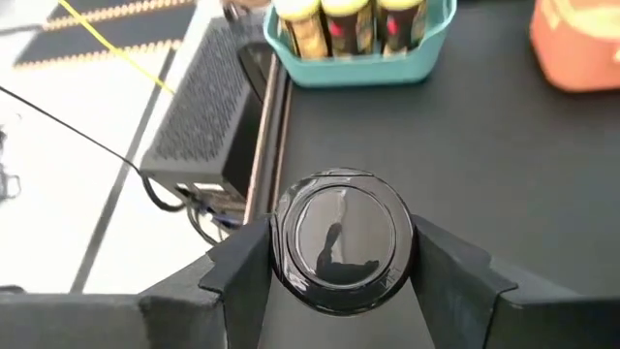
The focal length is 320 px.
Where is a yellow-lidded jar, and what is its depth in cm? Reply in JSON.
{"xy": [304, 28], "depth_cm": 35.0}
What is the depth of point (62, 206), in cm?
160.2
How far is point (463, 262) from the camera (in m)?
0.073
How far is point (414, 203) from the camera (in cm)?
30.4
